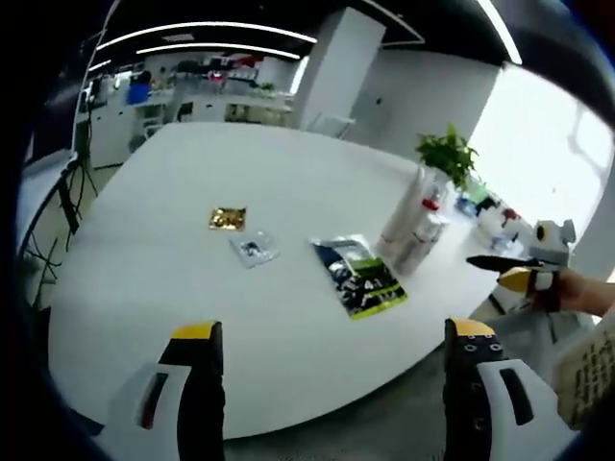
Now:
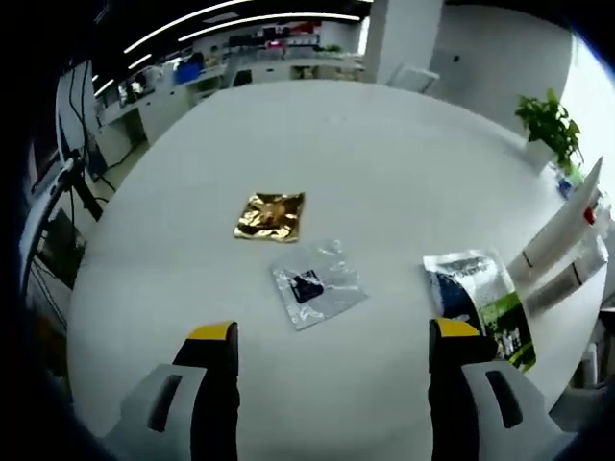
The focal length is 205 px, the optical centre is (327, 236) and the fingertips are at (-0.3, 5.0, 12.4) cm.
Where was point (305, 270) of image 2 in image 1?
[249, 241]
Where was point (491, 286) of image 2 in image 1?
[358, 253]
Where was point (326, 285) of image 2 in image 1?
[261, 249]
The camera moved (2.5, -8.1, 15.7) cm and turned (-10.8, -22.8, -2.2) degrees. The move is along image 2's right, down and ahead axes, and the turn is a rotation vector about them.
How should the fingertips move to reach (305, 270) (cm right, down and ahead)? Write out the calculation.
Same point in image 1: (249, 241)
Lens distortion: small
Without the rotation = (249, 241) rotated by (10.8, 22.8, 2.2) degrees = (334, 201)
Shift in y = 201 − 270 = -69 px
Pixels from centre = 201 − 236 = -35 px
Depth = (focal length × move down − pixels from centre × move ahead) / shift = (205 × (-8.1) − (-35) × 15.7) / (-69) = (-1660.5 − (-549.5)) / (-69) = -1111 / (-69) = 16.1 cm
Right of the camera = (x − centre x) × depth / focal length = (305 − 327) × 16.1 / 205 = -1.7 cm
Down from the camera = (y − centre y) × depth / focal length = (270 − 236) × 16.1 / 205 = 2.7 cm
From the fingertips = (right, down, depth) − fingertips = (-1.7, 2.7, 16.1) − (-0.3, 5.0, 12.4) = (-1.4, -2.3, 3.7) cm
Would closing now pinch that exact spot? no
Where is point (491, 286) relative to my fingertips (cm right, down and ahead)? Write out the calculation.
Same point in image 1: (358, 253)
Lens distortion: too large to triangulate
Estimated depth ≈ 15.8 cm
Right of the camera ≈ 17.2 cm
Down from the camera ≈ 5.3 cm
From the fingertips = (right, down, depth) − fingertips = (17.2, 5.3, 15.8) − (-0.3, 5.0, 12.4) = (17.5, 0.3, 3.4) cm
Would closing now pinch that exact spot? no
